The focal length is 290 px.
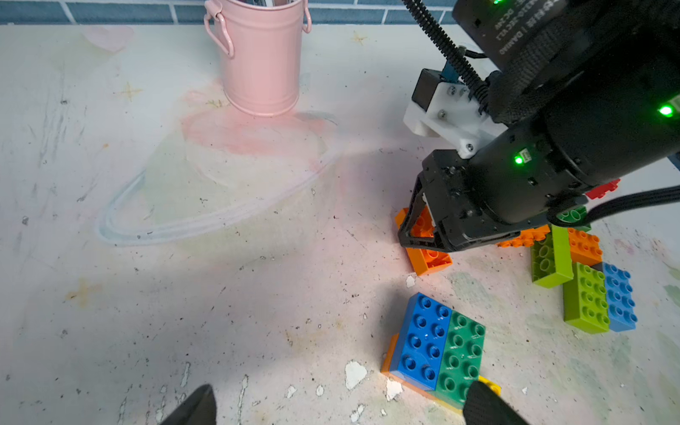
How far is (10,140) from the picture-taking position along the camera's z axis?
0.283 metres

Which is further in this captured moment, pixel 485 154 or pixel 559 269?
pixel 559 269

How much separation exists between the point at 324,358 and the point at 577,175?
21.3 cm

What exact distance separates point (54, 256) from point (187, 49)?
0.276 meters

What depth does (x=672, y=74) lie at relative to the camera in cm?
10.6

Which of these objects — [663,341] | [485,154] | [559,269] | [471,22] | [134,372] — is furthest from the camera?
[663,341]

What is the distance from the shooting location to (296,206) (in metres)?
0.304

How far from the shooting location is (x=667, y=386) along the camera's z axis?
28.9 cm

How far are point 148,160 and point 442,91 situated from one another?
0.288m

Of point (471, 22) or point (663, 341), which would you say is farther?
point (663, 341)

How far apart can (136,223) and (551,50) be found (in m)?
0.319

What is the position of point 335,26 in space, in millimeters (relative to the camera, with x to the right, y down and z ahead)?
(-7, -274, 464)

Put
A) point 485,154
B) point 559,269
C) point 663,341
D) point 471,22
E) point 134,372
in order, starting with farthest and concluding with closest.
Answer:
point 663,341, point 559,269, point 134,372, point 485,154, point 471,22

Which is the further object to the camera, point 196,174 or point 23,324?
point 196,174

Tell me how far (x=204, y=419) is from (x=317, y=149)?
29.1cm

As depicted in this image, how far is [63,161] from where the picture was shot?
0.283 m

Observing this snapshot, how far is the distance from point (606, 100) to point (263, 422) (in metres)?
0.275

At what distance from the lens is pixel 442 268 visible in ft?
0.961

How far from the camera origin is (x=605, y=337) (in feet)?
0.988

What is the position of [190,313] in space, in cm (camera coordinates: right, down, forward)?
(-12.6, 8.0, 24.0)

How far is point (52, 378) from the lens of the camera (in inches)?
8.03

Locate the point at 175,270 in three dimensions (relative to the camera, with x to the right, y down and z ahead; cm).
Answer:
(-14.6, 4.8, 25.3)

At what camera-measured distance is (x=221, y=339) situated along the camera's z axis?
0.770 ft
